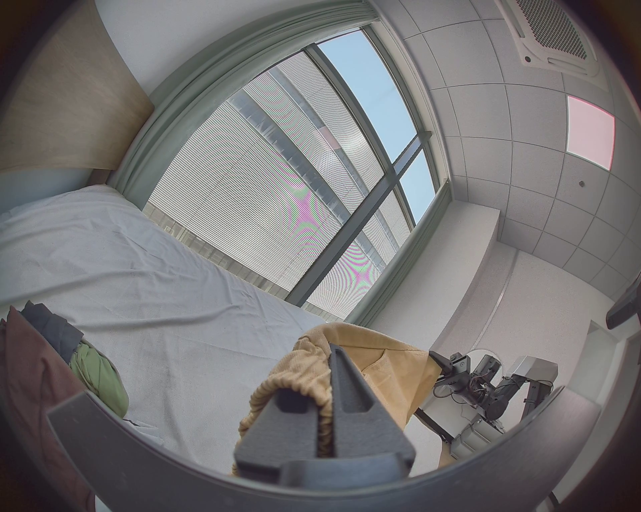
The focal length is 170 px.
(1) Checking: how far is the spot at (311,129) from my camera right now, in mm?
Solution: 1140 mm
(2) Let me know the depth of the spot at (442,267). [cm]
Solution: 197.0 cm
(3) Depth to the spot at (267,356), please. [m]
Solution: 0.583 m
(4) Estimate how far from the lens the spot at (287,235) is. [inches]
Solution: 53.5 in
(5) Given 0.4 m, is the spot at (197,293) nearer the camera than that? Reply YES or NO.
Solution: NO
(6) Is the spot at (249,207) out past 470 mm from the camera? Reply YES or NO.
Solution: YES
